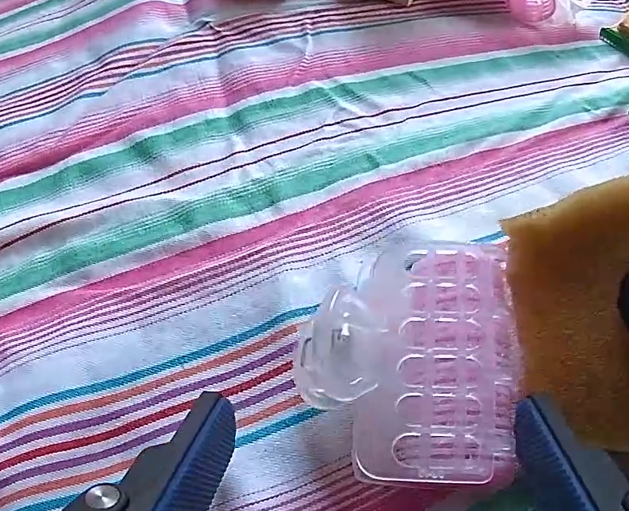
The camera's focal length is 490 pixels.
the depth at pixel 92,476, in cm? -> Roughly 12.0 centimeters from the viewpoint.
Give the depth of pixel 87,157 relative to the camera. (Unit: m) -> 0.190 meters from the camera.
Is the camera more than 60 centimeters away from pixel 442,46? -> Nope
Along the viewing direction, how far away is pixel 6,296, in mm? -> Depth: 151 millimeters.
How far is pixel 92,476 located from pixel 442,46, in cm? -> I get 25.4 centimeters.
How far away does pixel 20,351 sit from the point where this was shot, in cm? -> It's about 14.0 centimeters away.
